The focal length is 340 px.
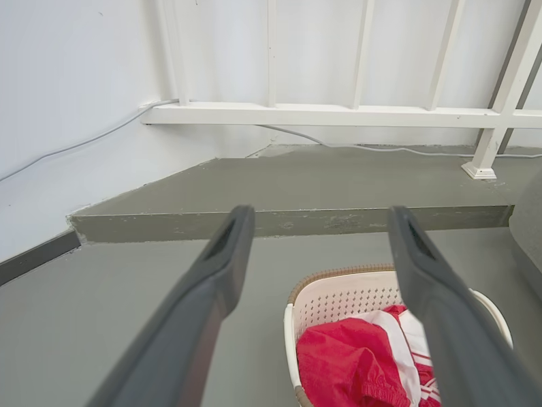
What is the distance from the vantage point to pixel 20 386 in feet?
1.74

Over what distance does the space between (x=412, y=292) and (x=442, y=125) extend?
32.29 inches

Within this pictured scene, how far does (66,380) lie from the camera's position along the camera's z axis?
21.11 inches

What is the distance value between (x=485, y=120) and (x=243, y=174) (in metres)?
0.63

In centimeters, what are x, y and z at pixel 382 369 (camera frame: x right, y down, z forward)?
(16.2, 24.3, 46.8)

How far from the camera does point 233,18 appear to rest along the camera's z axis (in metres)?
0.79

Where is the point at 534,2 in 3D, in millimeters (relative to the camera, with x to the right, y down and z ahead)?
(576, -444, 637)

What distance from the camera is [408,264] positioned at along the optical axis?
0.08 meters

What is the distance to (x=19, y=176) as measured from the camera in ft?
2.07

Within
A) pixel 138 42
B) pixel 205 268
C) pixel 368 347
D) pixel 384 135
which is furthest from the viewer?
pixel 384 135

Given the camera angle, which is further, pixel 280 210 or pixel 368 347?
pixel 280 210

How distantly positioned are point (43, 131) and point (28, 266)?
28.3cm

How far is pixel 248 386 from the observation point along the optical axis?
51.9 cm

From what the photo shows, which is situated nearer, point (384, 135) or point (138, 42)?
point (138, 42)

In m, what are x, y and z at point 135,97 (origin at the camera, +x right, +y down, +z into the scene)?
(-0.280, -0.221, 0.715)

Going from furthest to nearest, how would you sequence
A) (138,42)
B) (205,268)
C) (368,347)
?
1. (138,42)
2. (368,347)
3. (205,268)

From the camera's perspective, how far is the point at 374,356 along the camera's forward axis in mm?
479

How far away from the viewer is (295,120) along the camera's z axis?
75.7 cm

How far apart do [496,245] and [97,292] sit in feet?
2.89

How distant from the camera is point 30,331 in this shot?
60.5cm

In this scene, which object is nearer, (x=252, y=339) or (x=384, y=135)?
(x=252, y=339)

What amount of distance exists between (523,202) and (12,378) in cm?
93.5

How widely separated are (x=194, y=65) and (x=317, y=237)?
0.49 m
